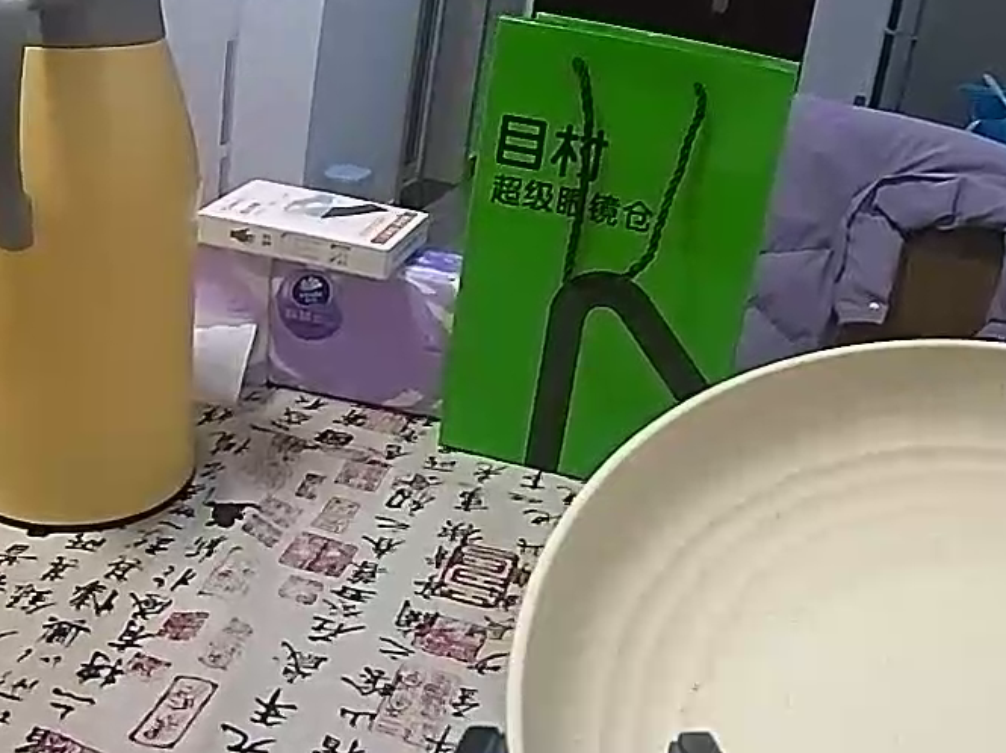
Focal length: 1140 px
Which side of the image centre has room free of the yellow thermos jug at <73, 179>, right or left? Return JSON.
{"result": "right"}
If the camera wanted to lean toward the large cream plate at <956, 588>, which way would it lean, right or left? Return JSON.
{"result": "right"}
